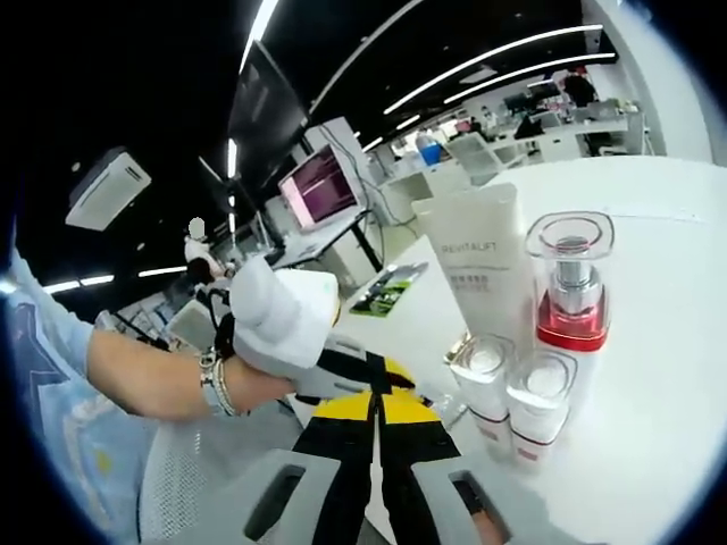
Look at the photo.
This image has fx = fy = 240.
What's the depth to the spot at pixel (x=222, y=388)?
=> 156 millimeters
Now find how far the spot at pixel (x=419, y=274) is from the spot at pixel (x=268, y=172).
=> 717 millimeters
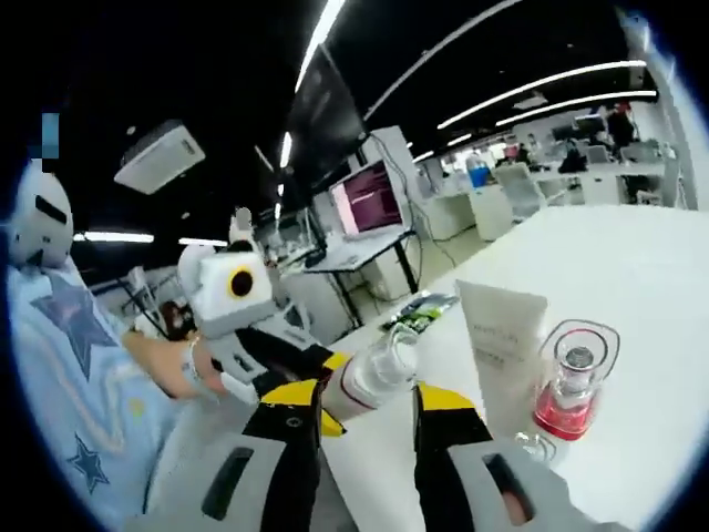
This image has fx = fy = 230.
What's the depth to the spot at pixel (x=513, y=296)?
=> 96 millimeters
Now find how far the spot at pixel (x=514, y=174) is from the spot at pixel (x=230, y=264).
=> 2037 millimeters
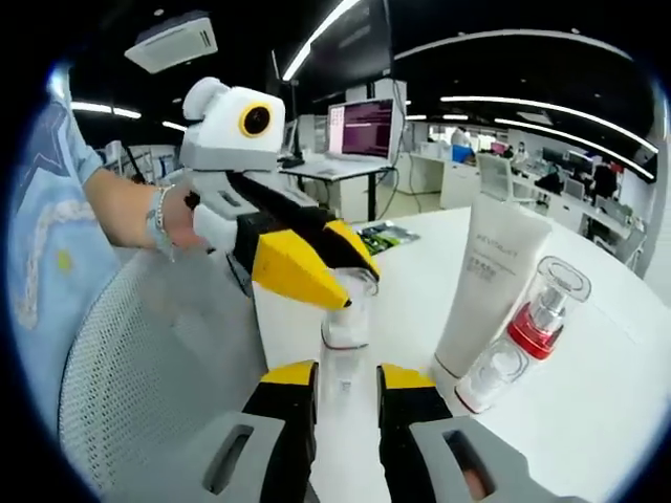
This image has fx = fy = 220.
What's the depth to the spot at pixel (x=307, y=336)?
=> 263 millimeters
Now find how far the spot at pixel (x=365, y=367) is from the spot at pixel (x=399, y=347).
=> 49 millimeters
